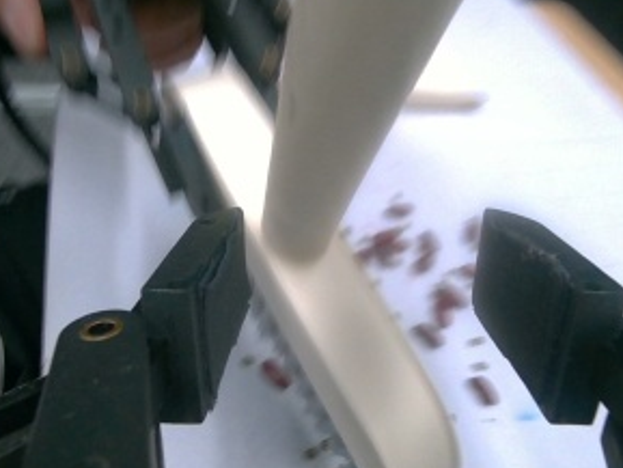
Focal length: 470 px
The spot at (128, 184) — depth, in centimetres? Roughly 28.9 centimetres.
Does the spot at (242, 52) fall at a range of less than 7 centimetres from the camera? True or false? false
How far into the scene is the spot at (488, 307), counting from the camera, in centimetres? Somewhere near 9.8 centimetres.
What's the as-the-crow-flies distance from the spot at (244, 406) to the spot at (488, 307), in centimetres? Close to 15.5 centimetres.
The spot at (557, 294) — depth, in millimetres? Estimated at 75 millimetres.
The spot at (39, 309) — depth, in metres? The spot at (39, 309) sits about 0.277 metres away.
